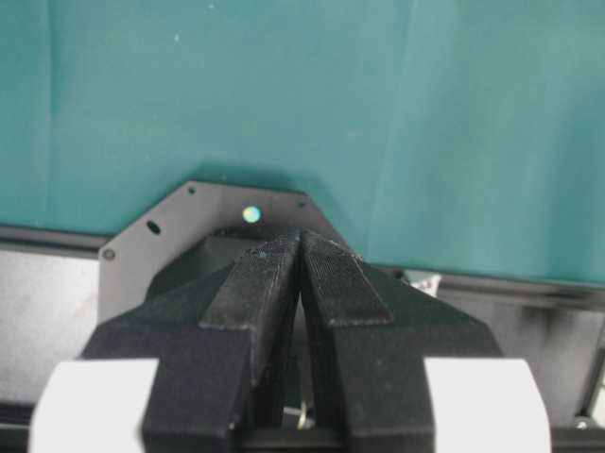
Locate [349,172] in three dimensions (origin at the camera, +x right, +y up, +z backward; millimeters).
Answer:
(43, 38, -451)

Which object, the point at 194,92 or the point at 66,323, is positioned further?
the point at 66,323

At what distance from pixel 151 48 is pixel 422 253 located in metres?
0.254

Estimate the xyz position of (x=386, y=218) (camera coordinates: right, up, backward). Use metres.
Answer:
(0.072, 0.003, -0.464)

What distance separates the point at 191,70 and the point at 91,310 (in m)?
0.207

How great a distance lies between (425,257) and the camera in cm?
47.7

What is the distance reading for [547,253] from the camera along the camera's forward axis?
1.579 ft

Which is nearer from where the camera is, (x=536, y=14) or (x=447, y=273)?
(x=536, y=14)

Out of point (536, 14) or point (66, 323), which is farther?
point (66, 323)

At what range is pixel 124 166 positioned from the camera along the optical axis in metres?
0.440

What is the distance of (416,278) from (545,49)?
0.193 meters

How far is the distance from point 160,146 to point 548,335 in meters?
0.353

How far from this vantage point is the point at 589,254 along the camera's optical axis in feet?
1.586

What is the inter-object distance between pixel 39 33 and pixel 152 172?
0.394ft

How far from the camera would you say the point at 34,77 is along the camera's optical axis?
416 millimetres

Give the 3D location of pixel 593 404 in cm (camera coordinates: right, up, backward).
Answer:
(26.8, -16.2, -53.2)

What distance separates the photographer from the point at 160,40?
1.351ft

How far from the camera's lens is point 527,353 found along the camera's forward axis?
51.0 centimetres

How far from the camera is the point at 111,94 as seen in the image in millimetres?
422

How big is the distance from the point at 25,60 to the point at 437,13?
0.937 ft

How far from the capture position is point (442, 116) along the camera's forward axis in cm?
44.0
